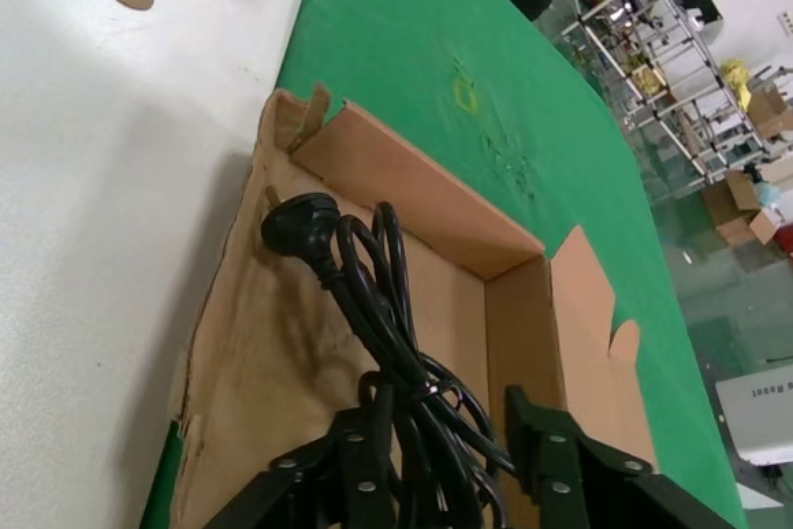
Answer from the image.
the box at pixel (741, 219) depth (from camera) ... 184.7 in
